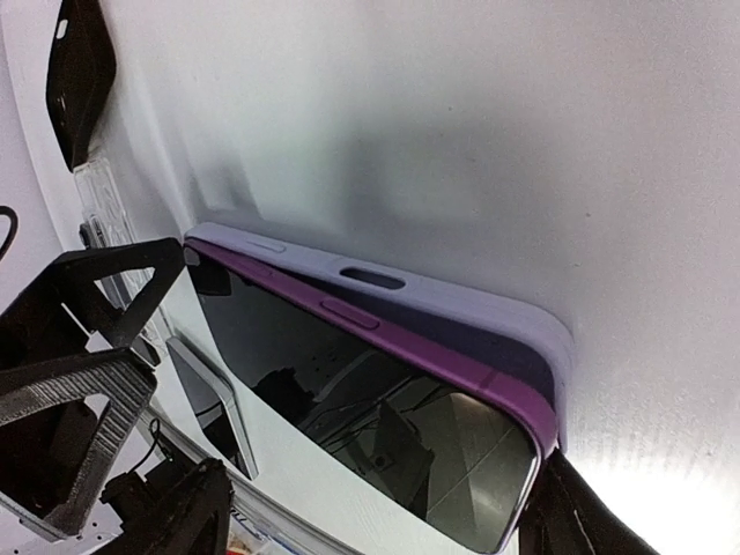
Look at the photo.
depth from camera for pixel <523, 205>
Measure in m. 0.077 meters
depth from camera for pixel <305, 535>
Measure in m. 0.313 meters
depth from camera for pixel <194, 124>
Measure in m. 0.134 meters
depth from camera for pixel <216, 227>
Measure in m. 0.147 meters
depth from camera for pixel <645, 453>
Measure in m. 0.080 meters
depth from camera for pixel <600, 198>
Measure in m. 0.066 meters
